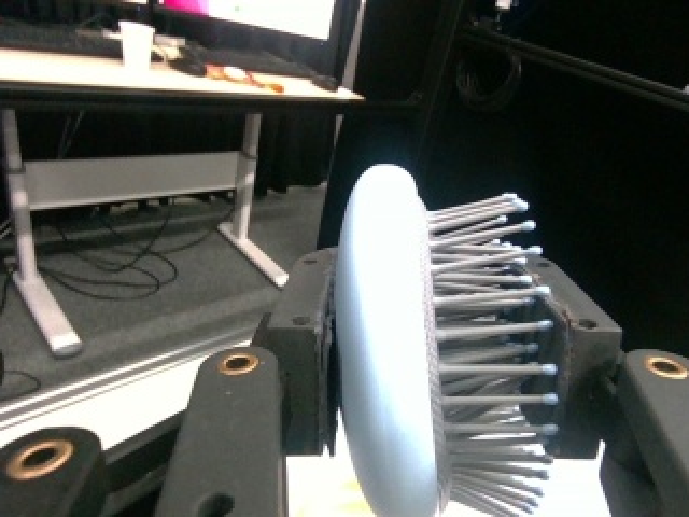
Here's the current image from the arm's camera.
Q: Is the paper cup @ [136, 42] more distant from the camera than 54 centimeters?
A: Yes
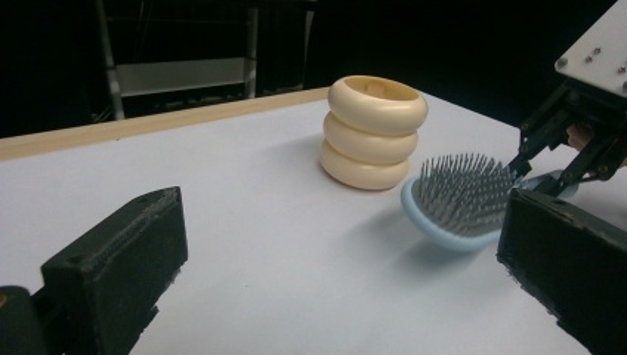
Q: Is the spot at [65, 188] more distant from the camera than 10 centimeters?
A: Yes
